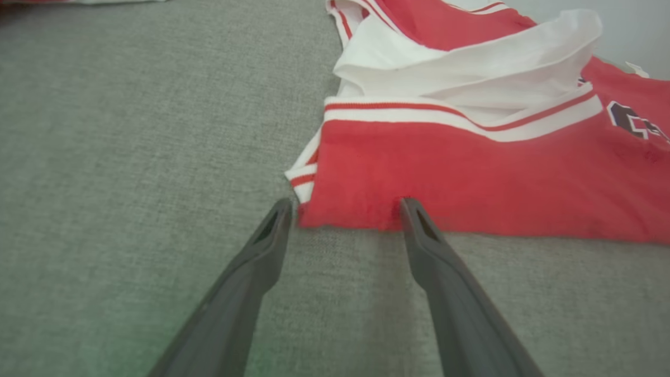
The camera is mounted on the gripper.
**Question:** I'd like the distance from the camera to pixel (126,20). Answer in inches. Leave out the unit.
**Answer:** 6

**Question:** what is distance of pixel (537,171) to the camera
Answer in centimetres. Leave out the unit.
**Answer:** 13

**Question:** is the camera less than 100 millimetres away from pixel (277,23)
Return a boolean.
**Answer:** false

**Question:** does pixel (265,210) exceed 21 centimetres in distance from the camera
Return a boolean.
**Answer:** false

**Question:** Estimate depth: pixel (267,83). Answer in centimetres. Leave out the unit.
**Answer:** 14

